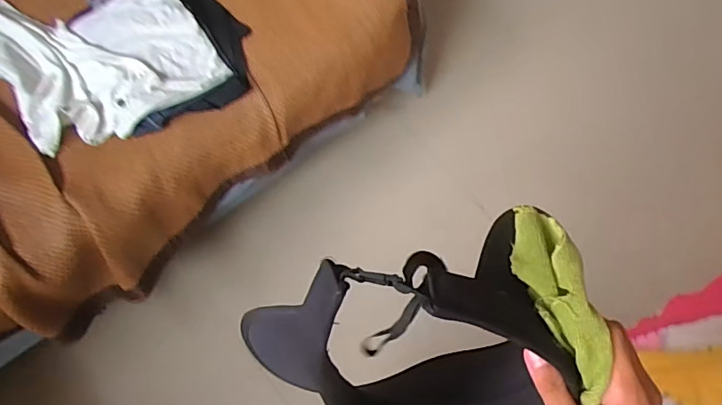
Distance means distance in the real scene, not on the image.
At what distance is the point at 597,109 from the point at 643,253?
616 mm

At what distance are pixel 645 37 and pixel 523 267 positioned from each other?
7.049 ft

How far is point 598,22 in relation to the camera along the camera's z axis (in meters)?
2.068

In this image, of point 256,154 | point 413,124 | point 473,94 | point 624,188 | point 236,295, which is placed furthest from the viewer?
point 624,188

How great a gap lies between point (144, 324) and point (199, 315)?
0.159m

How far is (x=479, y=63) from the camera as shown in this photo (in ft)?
6.341

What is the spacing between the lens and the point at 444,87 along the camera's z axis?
1.801 meters

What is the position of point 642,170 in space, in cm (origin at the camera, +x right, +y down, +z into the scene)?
(115.7, -12.8, 210.5)

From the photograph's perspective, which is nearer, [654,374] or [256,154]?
[654,374]

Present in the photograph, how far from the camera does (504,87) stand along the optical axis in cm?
197.1

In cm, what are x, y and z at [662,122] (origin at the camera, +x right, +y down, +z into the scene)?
(123.5, -32.8, 209.9)

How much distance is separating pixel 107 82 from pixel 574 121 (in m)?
1.732

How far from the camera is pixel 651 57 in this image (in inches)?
82.19

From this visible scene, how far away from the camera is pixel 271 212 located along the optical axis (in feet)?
4.581

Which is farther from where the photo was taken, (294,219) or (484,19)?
(484,19)

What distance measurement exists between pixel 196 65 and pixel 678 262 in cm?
198.8

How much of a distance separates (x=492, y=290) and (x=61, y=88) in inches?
39.84

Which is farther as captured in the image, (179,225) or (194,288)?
(194,288)

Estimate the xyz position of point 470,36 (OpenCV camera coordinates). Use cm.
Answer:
(41.3, -62.4, 193.4)

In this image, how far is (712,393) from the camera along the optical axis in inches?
30.68

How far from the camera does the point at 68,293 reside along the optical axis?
101.5 centimetres

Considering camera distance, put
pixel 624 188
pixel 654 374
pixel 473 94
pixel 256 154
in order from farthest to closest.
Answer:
pixel 624 188 → pixel 473 94 → pixel 256 154 → pixel 654 374

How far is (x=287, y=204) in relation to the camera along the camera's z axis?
4.652 ft
